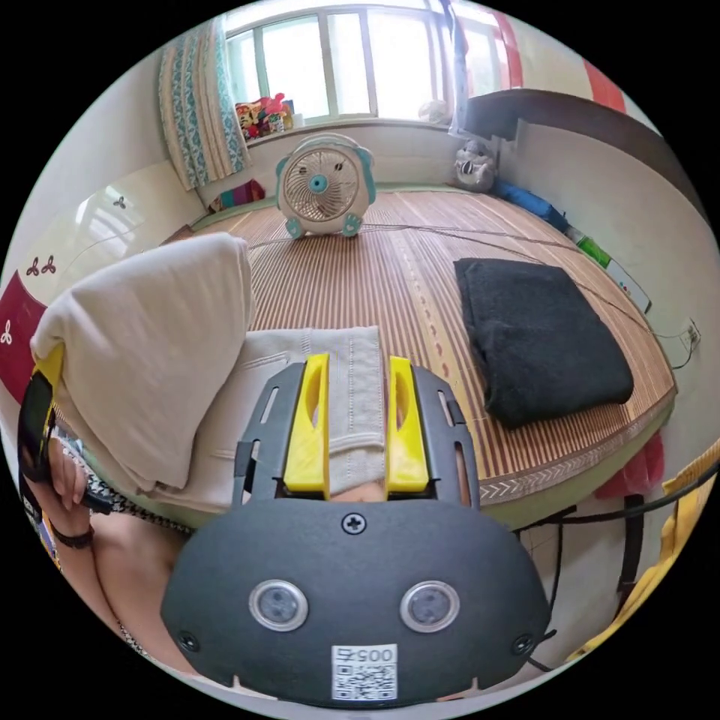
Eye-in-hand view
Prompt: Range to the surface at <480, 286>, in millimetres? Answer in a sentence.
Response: Measured from the camera, the surface at <480, 286> is 371 millimetres away.

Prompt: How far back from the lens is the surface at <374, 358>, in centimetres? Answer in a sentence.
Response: Along the camera's viewing axis, the surface at <374, 358> is 31.8 centimetres out.

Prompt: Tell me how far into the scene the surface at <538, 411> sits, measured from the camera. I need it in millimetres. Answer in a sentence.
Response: In camera coordinates, the surface at <538, 411> has a depth of 225 millimetres.

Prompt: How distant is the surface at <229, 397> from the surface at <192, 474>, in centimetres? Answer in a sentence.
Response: The distance separating the surface at <192, 474> and the surface at <229, 397> is roughly 15.1 centimetres.

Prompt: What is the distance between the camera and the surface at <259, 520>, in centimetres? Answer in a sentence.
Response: The depth of the surface at <259, 520> is 4.3 centimetres.

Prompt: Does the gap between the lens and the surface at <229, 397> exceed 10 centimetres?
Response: Yep.

